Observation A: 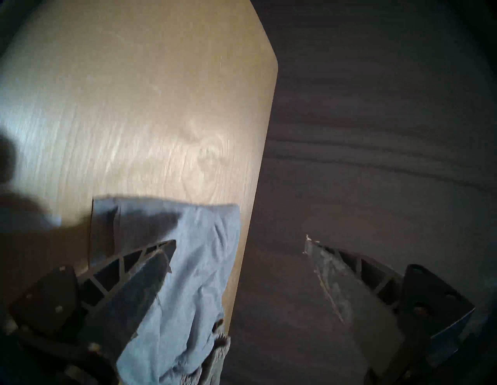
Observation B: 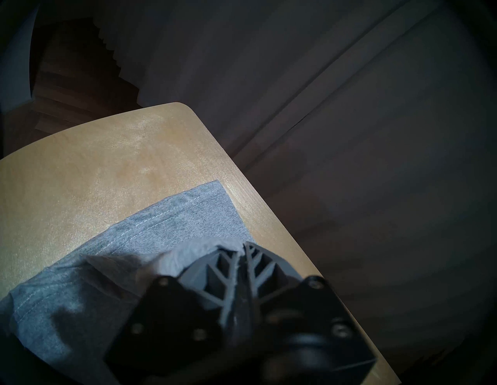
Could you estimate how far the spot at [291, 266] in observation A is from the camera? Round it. about 34 inches
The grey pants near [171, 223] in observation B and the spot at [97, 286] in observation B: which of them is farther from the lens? the grey pants near [171, 223] in observation B
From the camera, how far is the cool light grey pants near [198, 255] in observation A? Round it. about 8 inches
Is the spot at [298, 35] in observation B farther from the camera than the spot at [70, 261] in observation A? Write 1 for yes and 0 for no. 1
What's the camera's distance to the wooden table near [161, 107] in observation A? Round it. about 7 inches
